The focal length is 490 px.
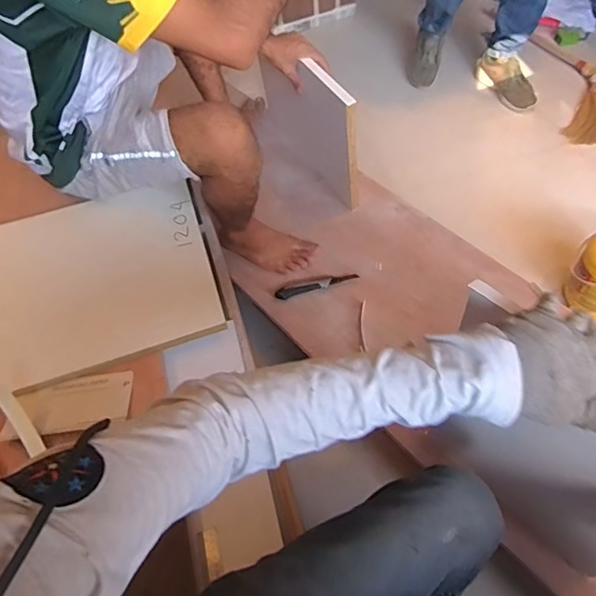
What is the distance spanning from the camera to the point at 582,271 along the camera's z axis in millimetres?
1089

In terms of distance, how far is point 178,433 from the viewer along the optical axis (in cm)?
33.5

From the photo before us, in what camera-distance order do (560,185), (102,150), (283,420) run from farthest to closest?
1. (560,185)
2. (102,150)
3. (283,420)

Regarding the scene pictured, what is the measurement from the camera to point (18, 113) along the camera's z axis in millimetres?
870

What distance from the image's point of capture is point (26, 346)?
32.95 inches

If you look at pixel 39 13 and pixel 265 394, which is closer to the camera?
pixel 265 394

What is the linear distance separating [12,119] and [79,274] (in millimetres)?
301

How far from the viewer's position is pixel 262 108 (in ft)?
4.82

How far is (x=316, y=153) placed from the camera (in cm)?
132.7

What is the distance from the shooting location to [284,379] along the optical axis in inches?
15.21

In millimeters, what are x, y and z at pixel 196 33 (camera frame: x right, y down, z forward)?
(-142, -372, 679)

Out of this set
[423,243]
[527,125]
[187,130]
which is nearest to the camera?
[187,130]

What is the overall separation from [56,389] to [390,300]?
26.75 inches

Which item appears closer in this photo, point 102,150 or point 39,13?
point 39,13

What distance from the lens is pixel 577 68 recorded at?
1683mm

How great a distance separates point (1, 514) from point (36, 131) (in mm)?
825

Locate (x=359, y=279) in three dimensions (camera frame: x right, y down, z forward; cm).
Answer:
(14.5, -4.5, 112.7)

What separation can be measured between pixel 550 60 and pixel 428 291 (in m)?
1.24

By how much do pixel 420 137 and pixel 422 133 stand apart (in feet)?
0.07

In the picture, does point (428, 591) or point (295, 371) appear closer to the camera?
point (295, 371)

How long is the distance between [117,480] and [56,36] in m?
0.75

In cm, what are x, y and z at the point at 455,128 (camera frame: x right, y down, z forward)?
(52.9, -57.2, 160.2)

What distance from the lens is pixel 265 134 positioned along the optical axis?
4.719ft
